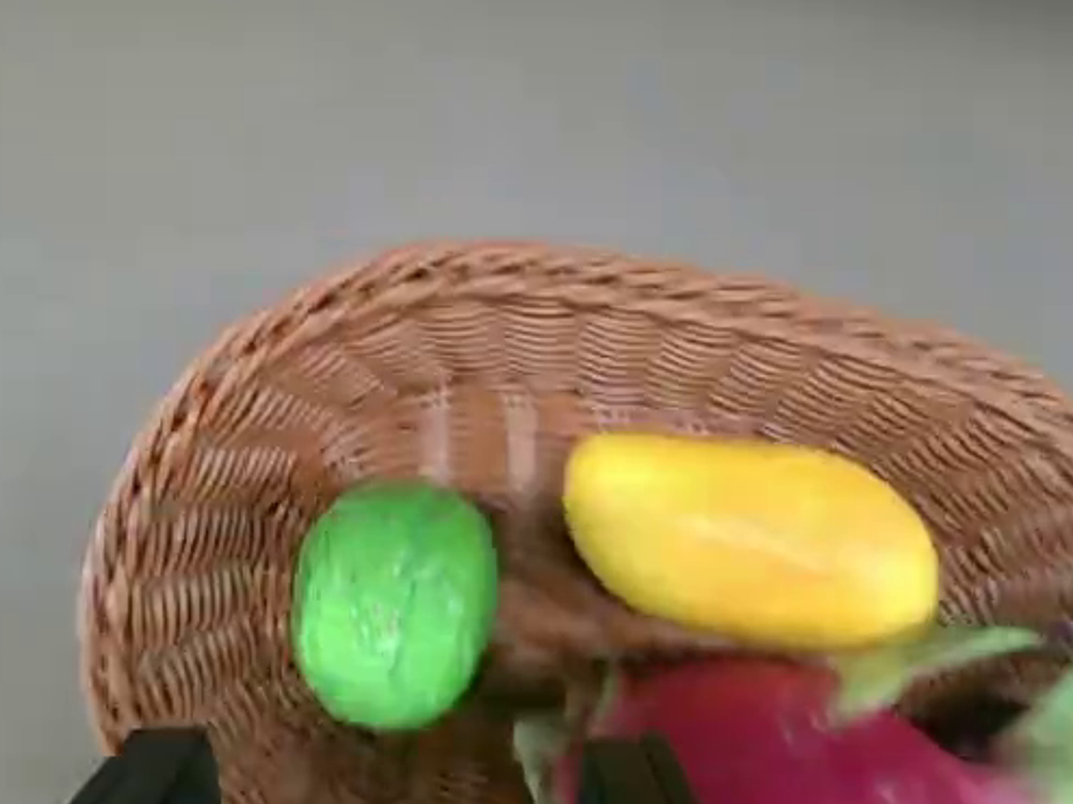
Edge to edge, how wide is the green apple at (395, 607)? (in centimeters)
Looks like 6.0 cm.
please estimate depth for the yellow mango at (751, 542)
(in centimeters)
Looks like 24.8 cm.
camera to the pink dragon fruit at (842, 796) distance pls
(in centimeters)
I'd say 20.7 cm.
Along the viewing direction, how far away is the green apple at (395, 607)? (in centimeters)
Close to 23.8 cm.
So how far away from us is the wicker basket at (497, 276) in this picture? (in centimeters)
Roughly 24.2 cm from the viewpoint.
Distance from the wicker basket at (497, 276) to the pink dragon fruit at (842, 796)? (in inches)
About 6.5 in.
